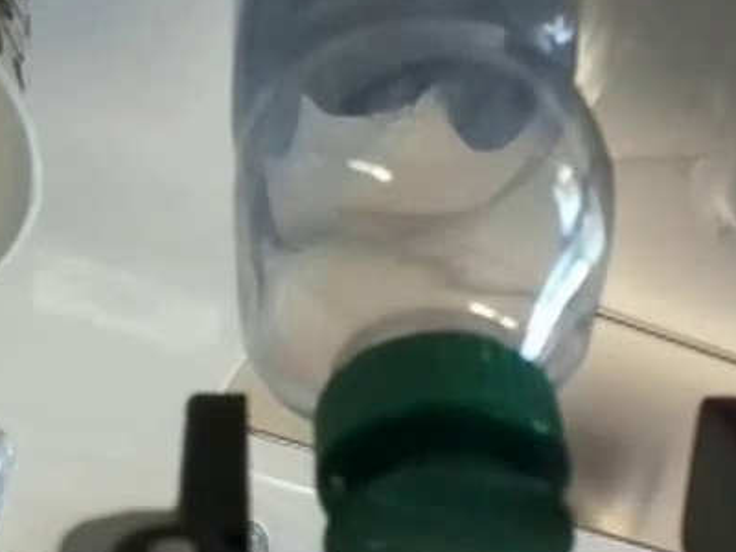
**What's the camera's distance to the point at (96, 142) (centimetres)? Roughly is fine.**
39

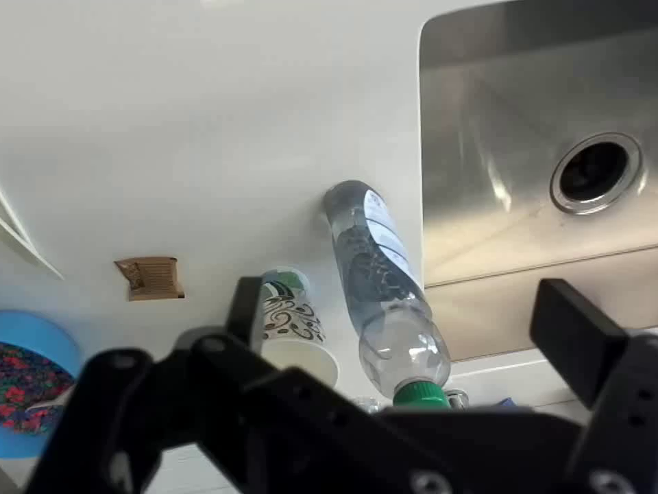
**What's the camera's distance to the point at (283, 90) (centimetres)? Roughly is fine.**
38

